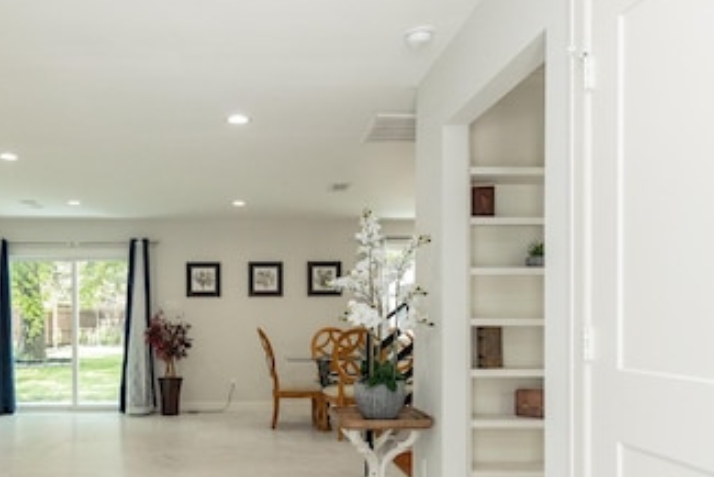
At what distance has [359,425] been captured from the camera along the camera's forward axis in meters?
3.46

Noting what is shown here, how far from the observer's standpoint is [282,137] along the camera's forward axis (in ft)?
16.0

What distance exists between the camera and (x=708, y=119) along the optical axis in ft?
5.49

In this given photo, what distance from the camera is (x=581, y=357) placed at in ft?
6.86

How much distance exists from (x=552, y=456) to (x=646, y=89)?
1.12 m

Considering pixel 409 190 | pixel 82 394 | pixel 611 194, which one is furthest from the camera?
pixel 82 394

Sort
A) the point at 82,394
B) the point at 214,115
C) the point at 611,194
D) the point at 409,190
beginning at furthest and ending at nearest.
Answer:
1. the point at 82,394
2. the point at 409,190
3. the point at 214,115
4. the point at 611,194

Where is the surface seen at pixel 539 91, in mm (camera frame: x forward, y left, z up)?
(3999, -933, 758)

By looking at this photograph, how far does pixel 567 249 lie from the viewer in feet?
7.23

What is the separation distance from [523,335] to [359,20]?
186cm

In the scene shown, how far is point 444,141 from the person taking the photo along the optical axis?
3.57m

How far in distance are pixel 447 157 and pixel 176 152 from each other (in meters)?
2.46

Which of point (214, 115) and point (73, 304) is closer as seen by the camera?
point (214, 115)

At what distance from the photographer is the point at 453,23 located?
10.6ft

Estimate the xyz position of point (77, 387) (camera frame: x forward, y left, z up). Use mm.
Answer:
(8619, 3643, -1941)

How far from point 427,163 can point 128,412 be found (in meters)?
6.06

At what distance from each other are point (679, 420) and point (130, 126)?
3.77 metres

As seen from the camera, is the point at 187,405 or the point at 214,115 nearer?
the point at 214,115

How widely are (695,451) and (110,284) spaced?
27.1 feet

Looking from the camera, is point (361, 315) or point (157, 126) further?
point (157, 126)

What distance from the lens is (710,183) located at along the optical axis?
5.42 ft

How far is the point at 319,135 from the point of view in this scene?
4864 millimetres

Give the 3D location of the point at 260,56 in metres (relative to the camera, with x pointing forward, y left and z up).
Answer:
(3.42, 0.48, 0.86)
